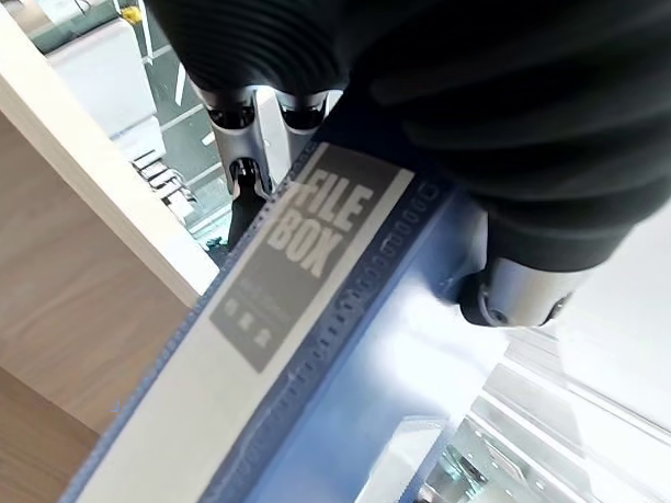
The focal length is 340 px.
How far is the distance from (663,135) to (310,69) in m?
0.069

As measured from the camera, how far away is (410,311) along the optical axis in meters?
0.082

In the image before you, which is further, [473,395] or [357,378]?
[473,395]

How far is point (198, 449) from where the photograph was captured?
7.9 centimetres

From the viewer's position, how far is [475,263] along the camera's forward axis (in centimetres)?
9.4

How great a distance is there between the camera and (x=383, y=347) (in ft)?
0.263

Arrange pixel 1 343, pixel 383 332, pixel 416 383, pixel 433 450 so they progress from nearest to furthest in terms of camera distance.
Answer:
pixel 383 332, pixel 416 383, pixel 433 450, pixel 1 343

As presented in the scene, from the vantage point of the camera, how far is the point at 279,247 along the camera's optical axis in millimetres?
86

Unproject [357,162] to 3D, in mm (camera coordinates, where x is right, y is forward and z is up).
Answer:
(5, 81, 21)

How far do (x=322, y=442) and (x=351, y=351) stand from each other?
2.8cm

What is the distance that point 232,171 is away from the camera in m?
0.130

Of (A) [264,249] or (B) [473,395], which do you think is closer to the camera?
(A) [264,249]

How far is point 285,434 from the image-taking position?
7.4 centimetres

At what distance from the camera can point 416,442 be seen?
129 millimetres

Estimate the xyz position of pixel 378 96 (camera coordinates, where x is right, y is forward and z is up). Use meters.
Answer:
(0.008, 0.064, 0.028)

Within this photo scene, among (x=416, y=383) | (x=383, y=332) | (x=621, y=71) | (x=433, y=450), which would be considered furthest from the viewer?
(x=433, y=450)

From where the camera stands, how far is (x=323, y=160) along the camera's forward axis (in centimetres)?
8.6

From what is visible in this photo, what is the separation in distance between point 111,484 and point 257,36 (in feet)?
0.374

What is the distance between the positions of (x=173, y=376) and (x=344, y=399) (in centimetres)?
4.6

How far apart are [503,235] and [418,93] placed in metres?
0.034

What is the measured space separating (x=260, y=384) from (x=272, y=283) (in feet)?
0.079

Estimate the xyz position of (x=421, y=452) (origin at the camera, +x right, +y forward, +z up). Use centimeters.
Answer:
(3.6, 13.7, -8.3)

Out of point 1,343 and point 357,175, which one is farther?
point 1,343
